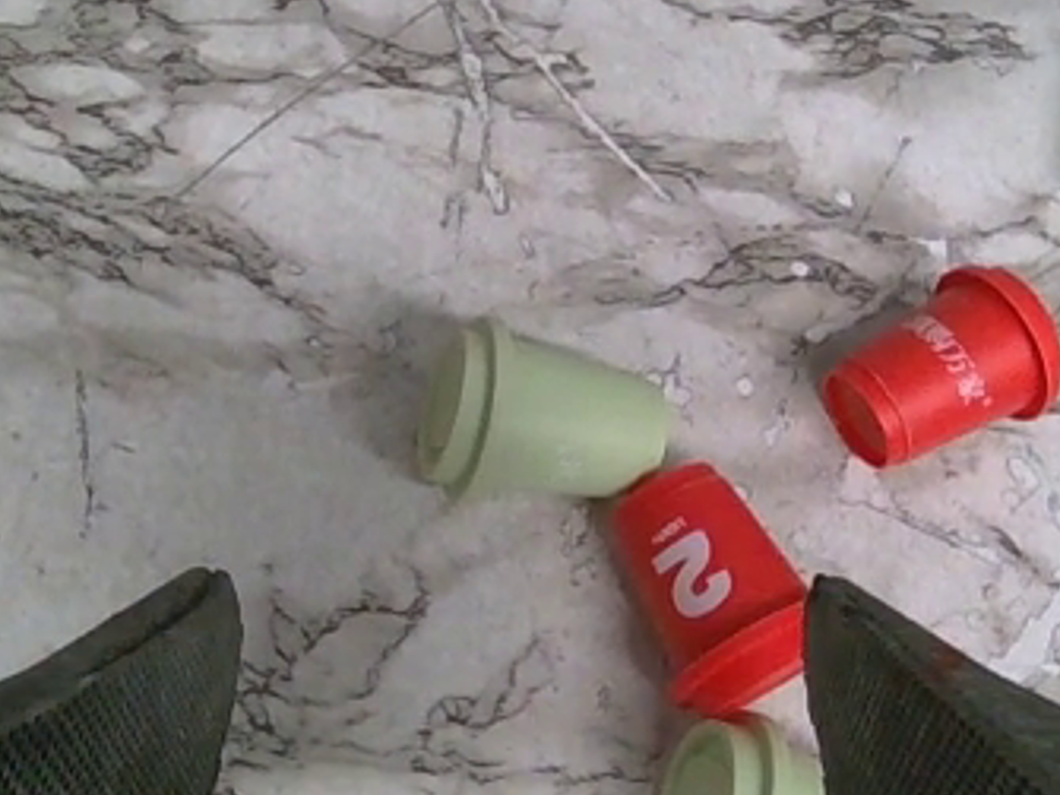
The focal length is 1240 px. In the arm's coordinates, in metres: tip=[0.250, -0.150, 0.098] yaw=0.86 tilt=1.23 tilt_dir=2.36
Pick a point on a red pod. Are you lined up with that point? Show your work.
Red pod: pixel (710, 574)
Spot straight below the gripper: (402, 712)
Error right in the image ≈ 0.052 m
Error up in the image ≈ 0.022 m
Image right, in the arm's axes = (cos(yaw), sin(yaw)) = (cos(0.86), sin(0.86)) = (0.652, 0.758)
Image up, in the arm's axes = (-sin(yaw), cos(yaw)) = (-0.758, 0.652)
Move = error right × image right + error up × image up = 0.052 × (0.652, 0.758) + 0.022 × (-0.758, 0.652) = (0.017, 0.054) m
Goal = tip + move = (0.250, -0.150) + (0.017, 0.054) = (0.267, -0.096) m
Distance to move = √(0.017² + 0.054²) = 0.057 m
Lined up (within 0.02 m)? 0.057 ≥ 0.02, so no
